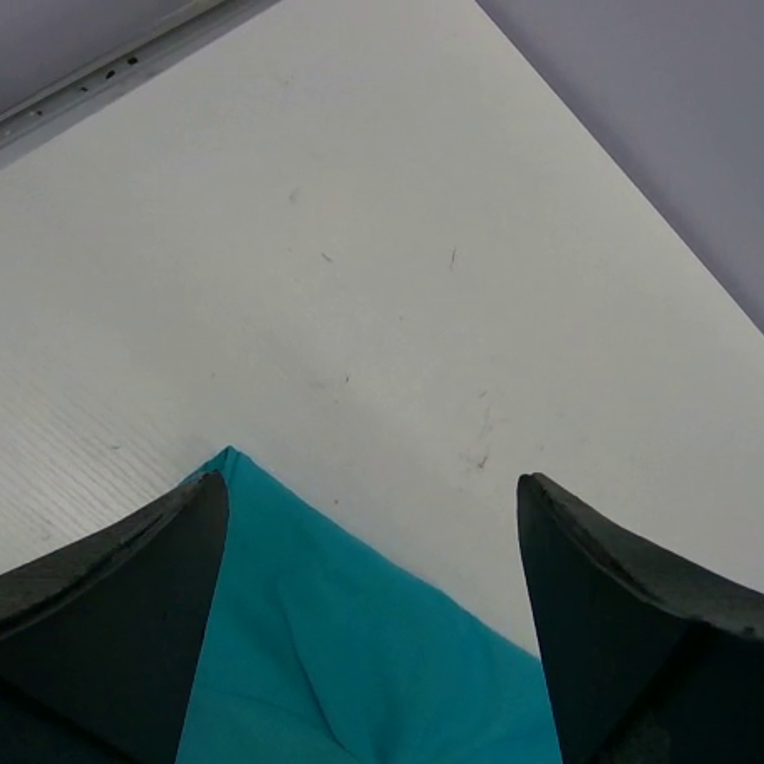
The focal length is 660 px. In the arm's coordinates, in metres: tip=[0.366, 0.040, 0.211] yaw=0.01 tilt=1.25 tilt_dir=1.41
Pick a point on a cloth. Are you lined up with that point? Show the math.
Cloth: at (349, 686)
Where the gripper would land if lowered vertically: (205, 557)
Offset right in the image ~ 0.067 m
Offset up in the image ~ -0.057 m
Image right, in the arm's axes = (cos(yaw), sin(yaw)) = (cos(0.01), sin(0.01)) = (1.000, 0.010)
Image up, in the arm's axes = (-sin(yaw), cos(yaw)) = (-0.010, 1.000)
Move = offset right * image right + offset up * image up = 0.067 * (1.000, 0.010) + (-0.057) * (-0.010, 1.000) = (0.068, -0.056) m
New position = tip + move = (0.366, 0.040) + (0.068, -0.056) = (0.434, -0.016) m
Distance to move = sqrt(0.068**2 + (-0.056)**2) = 0.088 m
Lined up (within 0.02 m)? 0.088 >= 0.02, so no
